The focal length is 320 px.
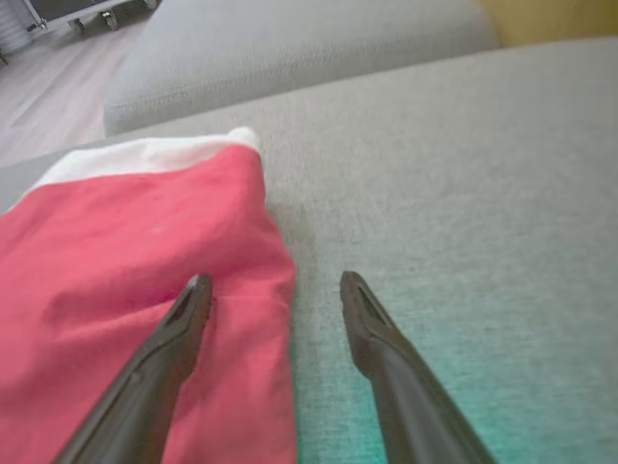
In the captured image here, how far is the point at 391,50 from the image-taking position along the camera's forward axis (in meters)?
0.414

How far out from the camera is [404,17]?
0.419m

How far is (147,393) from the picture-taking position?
0.200 feet

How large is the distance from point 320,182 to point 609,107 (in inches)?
6.69

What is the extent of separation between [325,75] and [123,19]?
8.377 ft

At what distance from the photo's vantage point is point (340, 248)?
0.464 feet

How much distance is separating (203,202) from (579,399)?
0.443 ft

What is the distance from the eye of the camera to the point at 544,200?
15.0cm

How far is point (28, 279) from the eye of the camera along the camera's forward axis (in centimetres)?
10.2

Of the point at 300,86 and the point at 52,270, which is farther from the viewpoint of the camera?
the point at 300,86

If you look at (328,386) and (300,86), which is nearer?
(328,386)

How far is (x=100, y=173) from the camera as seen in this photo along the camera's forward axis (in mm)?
136

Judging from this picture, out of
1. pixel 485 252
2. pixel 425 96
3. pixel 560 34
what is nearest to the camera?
pixel 485 252

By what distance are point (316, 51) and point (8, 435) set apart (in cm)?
44.6

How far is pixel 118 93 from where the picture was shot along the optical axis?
0.431 m

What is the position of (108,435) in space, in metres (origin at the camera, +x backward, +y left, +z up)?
(-0.052, 0.037, -0.038)

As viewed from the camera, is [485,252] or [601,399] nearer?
[601,399]

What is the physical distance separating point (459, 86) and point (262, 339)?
0.726 ft

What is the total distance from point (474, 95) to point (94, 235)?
232 mm

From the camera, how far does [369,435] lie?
0.309 ft

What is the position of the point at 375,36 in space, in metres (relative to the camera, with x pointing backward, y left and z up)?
(-0.411, -0.079, 0.235)

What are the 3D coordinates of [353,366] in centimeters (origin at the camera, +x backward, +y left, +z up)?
(-10.8, -1.5, -4.6)

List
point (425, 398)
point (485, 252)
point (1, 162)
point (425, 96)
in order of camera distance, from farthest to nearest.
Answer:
point (1, 162)
point (425, 96)
point (485, 252)
point (425, 398)
